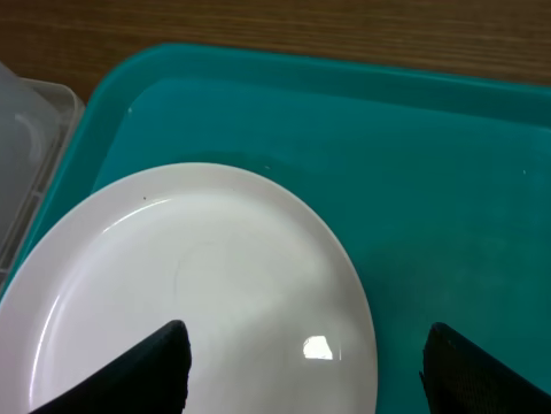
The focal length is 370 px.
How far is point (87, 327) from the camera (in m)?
0.19
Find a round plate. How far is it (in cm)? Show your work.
Location: (192, 245)
Opposite edges: (8, 288), (361, 288)
Span in the image = 361 - 8 = 353 px
Physical span: about 17.3 cm
Distance from the camera = focal length * physical span / span in the image = 370 * 17.3 / 353 = 18.1 cm
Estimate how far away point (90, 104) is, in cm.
22.5
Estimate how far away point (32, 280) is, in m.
0.19
